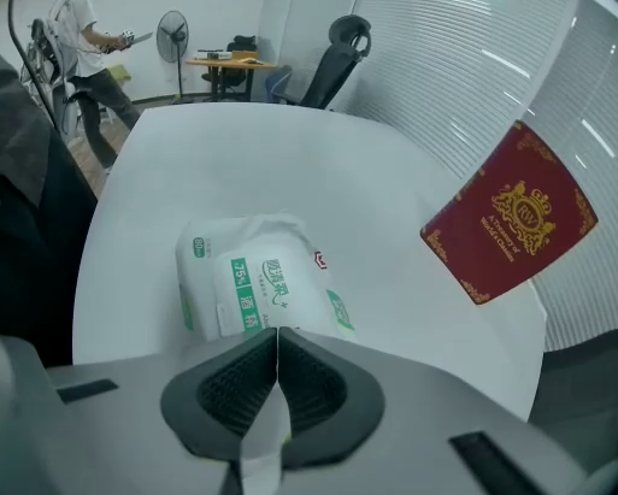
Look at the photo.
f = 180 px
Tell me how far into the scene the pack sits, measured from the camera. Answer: Its depth is about 114 millimetres.
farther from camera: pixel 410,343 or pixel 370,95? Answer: Probably pixel 370,95.
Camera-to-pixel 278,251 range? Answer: It's roughly 135 millimetres from the lens.
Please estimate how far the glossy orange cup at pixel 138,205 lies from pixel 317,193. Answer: I can't find the glossy orange cup in this picture.
